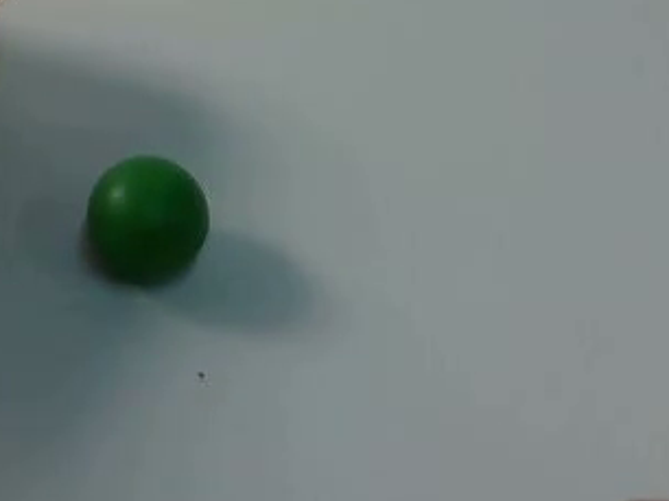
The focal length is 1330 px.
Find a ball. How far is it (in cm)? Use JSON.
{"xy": [147, 215], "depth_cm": 47.2}
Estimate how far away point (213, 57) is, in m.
0.579
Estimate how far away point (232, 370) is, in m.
0.474
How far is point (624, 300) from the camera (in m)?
0.504
